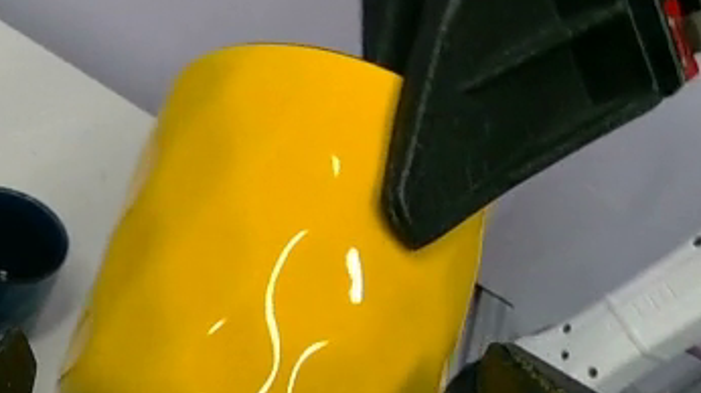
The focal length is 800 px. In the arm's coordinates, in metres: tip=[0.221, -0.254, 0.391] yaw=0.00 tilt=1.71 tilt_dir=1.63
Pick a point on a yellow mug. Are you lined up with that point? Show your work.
Yellow mug: at (278, 306)
Spot straight below the gripper: (253, 356)
Error right in the image ≈ 0.001 m
Error up in the image ≈ 0.006 m
Image right, in the arm's axes = (cos(yaw), sin(yaw)) = (cos(0.00), sin(0.00)) = (1.000, 0.000)
Image up, in the arm's axes = (-sin(yaw), cos(yaw)) = (0.000, 1.000)
Move = error right * image right + error up * image up = 0.001 * (1.000, 0.000) + 0.006 * (0.000, 1.000) = (0.001, 0.006) m
Goal = tip + move = (0.221, -0.254) + (0.001, 0.006) = (0.222, -0.248) m
Length of the move = sqrt(0.001^2 + 0.006^2) = 0.006 m
Lined up (within 0.02 m)? 0.006 < 0.02, so yes
